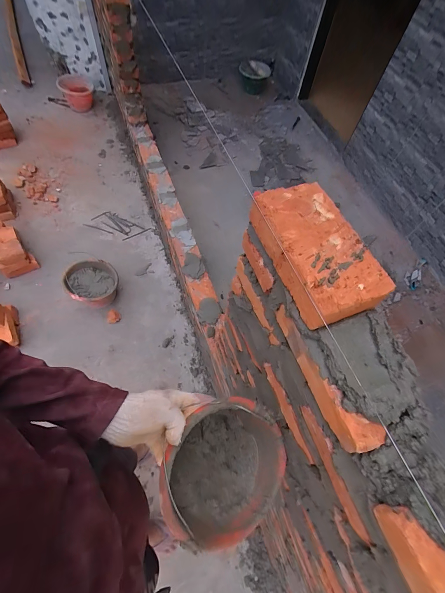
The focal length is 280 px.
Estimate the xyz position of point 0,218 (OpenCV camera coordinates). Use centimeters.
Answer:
(-125.2, -44.2, 158.6)

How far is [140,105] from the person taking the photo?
5.294ft

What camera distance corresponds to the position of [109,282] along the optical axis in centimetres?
140.9

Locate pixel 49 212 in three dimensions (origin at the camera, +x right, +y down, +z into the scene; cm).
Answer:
(-102.7, -49.8, 167.4)

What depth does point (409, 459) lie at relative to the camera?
30.4 centimetres

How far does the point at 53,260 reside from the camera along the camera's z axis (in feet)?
5.231

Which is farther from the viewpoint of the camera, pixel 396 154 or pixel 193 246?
pixel 396 154

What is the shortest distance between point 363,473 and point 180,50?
112.25 inches

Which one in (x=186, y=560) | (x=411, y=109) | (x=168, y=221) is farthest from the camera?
(x=411, y=109)

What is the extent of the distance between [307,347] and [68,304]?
142.8 centimetres

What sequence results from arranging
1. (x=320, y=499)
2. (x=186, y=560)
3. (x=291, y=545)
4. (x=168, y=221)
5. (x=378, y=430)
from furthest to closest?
(x=168, y=221) > (x=186, y=560) > (x=291, y=545) > (x=320, y=499) > (x=378, y=430)

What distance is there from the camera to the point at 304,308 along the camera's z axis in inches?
13.48

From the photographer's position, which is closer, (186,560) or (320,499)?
(320,499)

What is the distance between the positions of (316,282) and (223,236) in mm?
1522

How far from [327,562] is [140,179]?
1949 mm

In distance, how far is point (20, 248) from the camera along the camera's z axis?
1.441 m

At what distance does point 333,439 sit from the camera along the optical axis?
0.366 meters

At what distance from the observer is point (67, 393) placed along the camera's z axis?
13.60 inches

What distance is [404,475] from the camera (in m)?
0.298

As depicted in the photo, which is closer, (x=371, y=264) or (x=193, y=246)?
(x=371, y=264)

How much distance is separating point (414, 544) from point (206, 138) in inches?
94.33

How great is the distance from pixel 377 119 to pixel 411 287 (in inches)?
40.88

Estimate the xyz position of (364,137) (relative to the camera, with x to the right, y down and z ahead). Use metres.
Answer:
(0.942, -1.059, 1.874)
